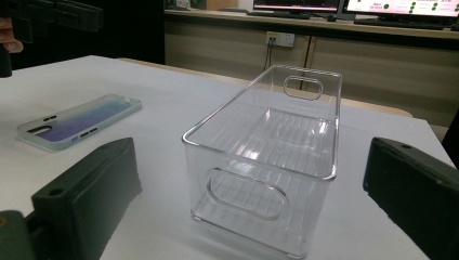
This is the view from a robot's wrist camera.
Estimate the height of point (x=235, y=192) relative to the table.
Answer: 2.7 cm
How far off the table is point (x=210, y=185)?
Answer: 4.5 cm
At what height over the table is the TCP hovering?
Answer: 10.0 cm
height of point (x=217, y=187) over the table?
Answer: 3.8 cm
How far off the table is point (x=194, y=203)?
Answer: 1.8 cm
